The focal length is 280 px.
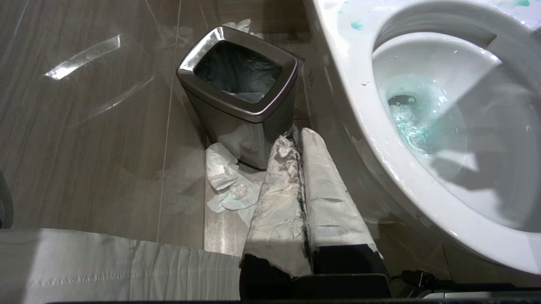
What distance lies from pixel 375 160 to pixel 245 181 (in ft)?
1.511

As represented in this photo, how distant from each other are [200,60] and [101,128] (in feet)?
1.015

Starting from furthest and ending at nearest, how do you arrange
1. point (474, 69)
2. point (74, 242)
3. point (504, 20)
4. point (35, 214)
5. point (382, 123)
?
point (474, 69)
point (504, 20)
point (382, 123)
point (35, 214)
point (74, 242)

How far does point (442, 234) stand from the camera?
32.5 cm

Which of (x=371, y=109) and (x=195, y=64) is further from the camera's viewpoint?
(x=195, y=64)

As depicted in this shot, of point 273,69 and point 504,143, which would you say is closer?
point 504,143

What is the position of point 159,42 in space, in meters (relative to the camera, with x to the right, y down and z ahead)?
(-0.217, -0.220, 0.532)

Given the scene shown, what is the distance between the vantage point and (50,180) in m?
0.256

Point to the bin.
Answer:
[238,95]

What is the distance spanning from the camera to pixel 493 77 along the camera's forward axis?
49.9cm

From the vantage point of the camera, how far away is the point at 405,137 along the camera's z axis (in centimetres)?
56.3

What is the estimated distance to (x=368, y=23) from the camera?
17.50 inches

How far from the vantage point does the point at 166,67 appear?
563mm

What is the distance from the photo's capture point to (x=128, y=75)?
1.346 ft

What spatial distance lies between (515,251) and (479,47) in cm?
38.2

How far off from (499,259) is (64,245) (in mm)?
401

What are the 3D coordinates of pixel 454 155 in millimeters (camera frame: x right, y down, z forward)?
(346, 0, 514)

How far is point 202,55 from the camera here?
0.595m
